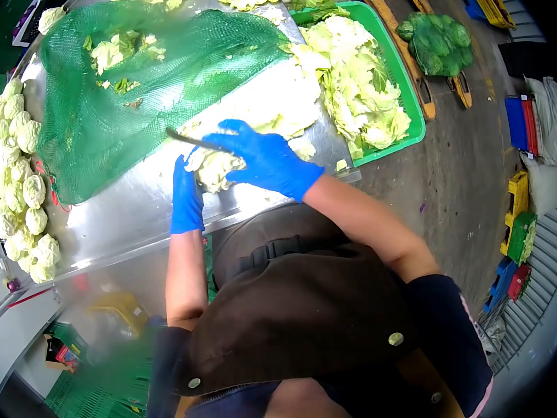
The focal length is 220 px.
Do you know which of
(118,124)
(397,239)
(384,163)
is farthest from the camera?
(384,163)

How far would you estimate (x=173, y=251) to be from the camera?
32.8cm

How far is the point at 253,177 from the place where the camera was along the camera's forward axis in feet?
1.02

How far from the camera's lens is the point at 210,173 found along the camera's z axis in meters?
0.35

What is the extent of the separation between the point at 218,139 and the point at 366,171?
3.721ft

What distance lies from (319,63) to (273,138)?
9.47 inches

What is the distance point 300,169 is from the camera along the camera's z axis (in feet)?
1.00

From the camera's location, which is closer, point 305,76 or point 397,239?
point 397,239

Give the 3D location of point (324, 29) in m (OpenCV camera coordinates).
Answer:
(0.181, -0.624, 0.546)

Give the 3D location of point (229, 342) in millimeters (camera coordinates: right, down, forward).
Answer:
(-46, 134, 182)

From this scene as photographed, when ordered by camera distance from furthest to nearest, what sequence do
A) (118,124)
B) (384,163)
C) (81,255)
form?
(384,163), (81,255), (118,124)

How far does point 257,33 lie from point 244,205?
1.270ft

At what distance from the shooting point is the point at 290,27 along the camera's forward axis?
1.202ft

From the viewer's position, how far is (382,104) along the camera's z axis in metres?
0.49

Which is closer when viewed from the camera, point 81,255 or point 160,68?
point 160,68

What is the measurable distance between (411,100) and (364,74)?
0.34 metres

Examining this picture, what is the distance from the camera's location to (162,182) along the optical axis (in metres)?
0.47

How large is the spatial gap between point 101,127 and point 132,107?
96 mm

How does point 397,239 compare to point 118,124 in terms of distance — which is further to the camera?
point 118,124

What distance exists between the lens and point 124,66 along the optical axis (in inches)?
13.30

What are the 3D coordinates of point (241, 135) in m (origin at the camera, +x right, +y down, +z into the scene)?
(-0.053, -0.108, 0.298)

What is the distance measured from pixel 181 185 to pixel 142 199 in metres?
0.25

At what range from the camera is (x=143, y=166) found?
449 mm
